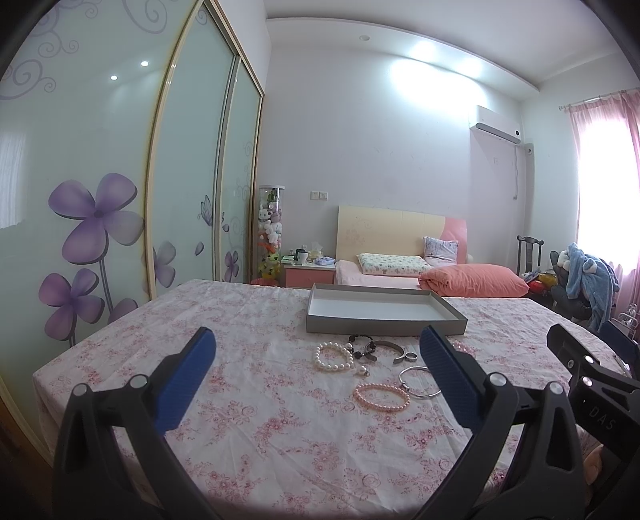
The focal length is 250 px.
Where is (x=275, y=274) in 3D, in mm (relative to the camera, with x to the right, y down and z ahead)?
(-424, 125, 2332)

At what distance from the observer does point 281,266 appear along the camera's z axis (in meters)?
2.298

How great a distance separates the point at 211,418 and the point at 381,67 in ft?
10.595

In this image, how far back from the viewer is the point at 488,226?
2483 millimetres

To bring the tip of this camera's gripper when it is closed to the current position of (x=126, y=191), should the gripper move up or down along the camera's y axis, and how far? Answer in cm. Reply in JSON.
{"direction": "up", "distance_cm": 29.2}

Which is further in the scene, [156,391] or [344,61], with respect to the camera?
[344,61]

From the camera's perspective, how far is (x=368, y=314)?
528mm

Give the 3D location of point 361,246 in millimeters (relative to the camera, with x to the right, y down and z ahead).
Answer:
(427, -146, 2448)

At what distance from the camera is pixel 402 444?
0.188 meters

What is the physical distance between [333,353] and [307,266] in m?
1.857

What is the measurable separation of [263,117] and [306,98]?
514 mm

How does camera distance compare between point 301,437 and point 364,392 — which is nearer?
point 301,437

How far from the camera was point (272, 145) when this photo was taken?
2.354 metres

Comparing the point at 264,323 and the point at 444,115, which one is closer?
the point at 264,323

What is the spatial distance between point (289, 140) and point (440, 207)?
1.794m

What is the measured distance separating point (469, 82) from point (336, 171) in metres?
2.321

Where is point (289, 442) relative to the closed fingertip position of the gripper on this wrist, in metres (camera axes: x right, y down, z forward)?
(-0.029, 0.143, 0.062)

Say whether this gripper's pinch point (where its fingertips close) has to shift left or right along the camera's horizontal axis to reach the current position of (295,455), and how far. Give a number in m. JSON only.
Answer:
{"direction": "left", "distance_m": 0.022}

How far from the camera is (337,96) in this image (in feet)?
7.355

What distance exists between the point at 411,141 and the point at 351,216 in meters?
1.101

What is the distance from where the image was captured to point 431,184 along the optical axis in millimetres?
2410

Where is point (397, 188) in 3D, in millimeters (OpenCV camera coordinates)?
(823, -769, 2426)

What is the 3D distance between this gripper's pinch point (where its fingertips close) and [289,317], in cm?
38.0

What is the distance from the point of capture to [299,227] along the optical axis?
8.223 feet

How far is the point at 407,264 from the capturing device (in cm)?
209.9

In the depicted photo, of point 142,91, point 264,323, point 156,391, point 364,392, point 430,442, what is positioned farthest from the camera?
point 142,91

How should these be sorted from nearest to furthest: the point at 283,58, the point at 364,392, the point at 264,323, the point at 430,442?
the point at 430,442, the point at 364,392, the point at 264,323, the point at 283,58
